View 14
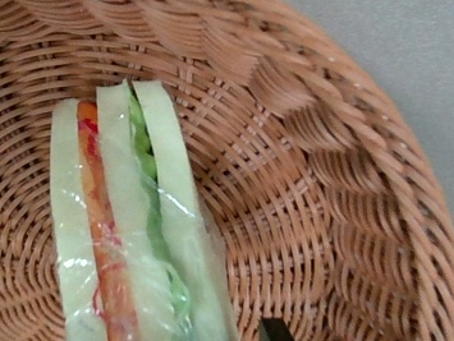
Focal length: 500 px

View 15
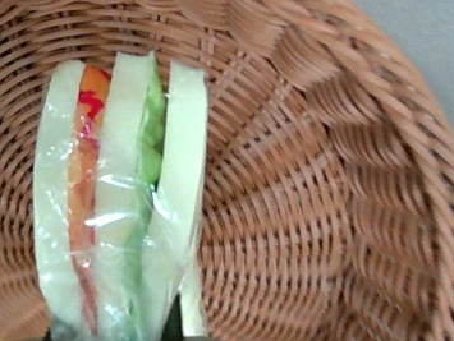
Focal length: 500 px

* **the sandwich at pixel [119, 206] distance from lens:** 5 in
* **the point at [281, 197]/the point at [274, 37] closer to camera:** the point at [274, 37]
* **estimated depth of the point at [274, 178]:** 9 in
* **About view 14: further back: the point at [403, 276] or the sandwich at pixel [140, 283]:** the point at [403, 276]
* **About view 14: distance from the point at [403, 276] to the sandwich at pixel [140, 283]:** 4 in
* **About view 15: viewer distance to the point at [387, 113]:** 6 in
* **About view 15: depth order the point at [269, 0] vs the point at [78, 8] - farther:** the point at [78, 8]
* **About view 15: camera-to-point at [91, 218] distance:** 5 in
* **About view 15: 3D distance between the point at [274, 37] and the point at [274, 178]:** 3 in
